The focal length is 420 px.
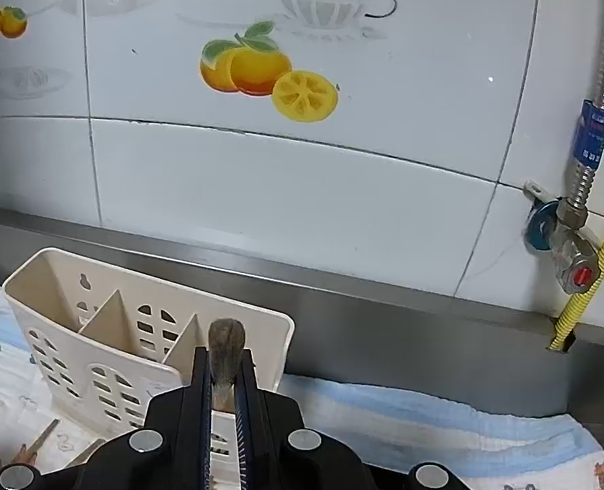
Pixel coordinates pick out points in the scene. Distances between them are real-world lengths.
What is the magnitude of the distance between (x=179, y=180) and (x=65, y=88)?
0.425 ft

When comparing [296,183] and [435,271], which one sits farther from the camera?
[435,271]

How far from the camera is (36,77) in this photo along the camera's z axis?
28.5 cm

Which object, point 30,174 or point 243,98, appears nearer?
point 243,98

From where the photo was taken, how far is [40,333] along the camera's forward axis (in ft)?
0.762

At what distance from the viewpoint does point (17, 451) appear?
0.258 m

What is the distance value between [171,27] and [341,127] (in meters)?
0.143

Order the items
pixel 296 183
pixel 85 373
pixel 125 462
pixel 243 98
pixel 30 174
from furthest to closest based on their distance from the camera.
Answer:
pixel 30 174 > pixel 296 183 > pixel 243 98 > pixel 85 373 > pixel 125 462

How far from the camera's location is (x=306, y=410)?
35.7 centimetres

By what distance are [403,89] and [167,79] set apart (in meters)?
0.172

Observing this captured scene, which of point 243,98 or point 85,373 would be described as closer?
point 85,373

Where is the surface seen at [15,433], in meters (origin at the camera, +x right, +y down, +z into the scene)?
(-0.242, 0.167, 0.271)

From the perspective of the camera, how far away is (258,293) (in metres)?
0.344

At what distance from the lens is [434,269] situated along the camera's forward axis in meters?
0.342

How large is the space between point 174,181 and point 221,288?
99 mm

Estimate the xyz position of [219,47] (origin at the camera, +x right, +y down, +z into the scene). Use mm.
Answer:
(-53, -140, 267)

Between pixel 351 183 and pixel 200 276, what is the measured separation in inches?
5.77

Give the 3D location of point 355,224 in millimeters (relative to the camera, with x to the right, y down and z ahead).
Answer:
(43, -16, 329)

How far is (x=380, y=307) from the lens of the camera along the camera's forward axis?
0.337 metres

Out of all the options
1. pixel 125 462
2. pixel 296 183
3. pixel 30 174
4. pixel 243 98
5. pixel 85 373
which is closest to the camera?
pixel 125 462

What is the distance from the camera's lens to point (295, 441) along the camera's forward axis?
0.078 meters

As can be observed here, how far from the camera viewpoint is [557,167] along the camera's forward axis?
0.277m

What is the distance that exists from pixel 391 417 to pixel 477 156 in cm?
24.3
